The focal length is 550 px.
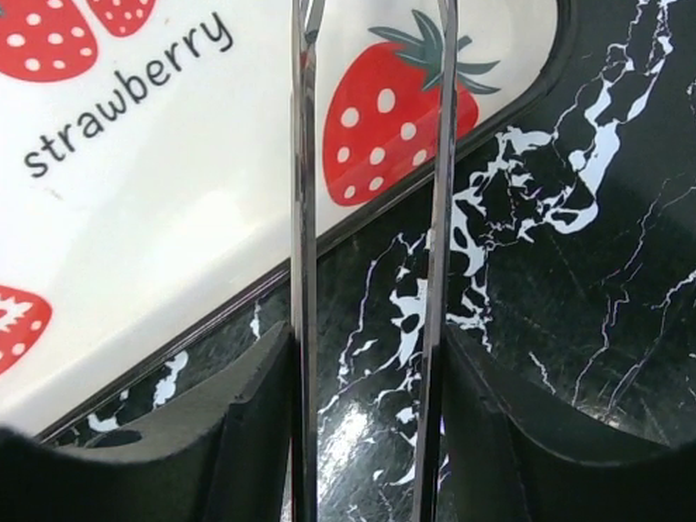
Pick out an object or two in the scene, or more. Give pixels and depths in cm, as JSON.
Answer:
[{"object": "cream strawberry lid", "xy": [169, 130], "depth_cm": 24.0}]

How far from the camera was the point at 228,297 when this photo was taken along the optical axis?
0.240 meters

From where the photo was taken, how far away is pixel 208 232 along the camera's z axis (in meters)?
0.241

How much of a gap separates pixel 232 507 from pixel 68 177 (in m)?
0.207

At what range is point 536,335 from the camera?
0.237 metres

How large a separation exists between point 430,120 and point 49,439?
0.218m

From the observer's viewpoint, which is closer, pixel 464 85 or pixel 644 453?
pixel 644 453

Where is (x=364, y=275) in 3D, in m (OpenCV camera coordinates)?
(0.008, 0.006, 0.241)

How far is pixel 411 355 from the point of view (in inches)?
9.54

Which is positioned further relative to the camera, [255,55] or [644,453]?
[255,55]

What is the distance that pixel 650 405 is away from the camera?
0.235 m

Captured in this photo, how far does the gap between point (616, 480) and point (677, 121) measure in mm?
229

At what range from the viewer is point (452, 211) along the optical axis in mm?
235

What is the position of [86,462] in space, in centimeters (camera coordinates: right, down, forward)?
(-2.0, 1.5, 4.2)

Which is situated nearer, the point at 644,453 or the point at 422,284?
the point at 644,453

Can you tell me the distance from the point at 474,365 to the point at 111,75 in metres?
0.209

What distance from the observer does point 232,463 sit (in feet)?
0.271

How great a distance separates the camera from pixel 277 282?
0.780 feet
